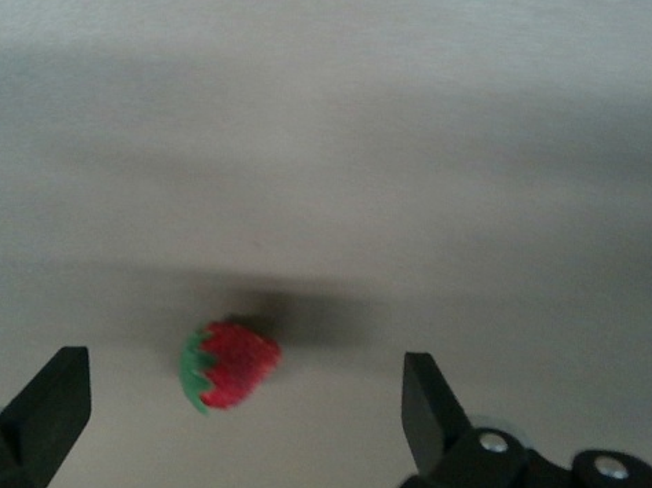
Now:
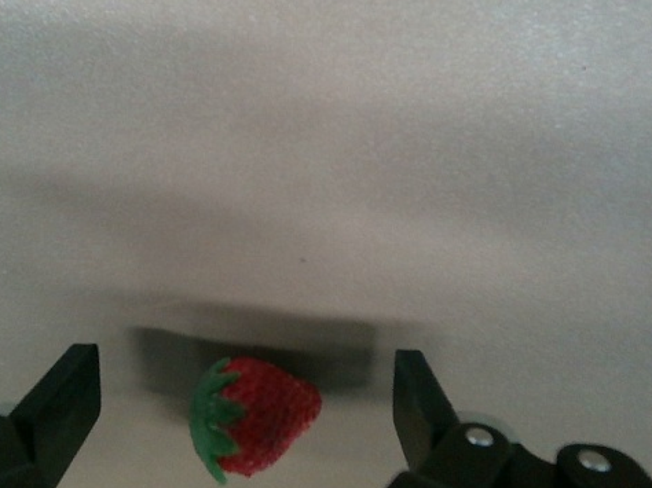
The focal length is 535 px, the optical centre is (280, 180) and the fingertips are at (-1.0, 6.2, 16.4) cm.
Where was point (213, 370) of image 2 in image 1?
[192, 331]
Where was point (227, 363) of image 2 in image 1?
[204, 326]
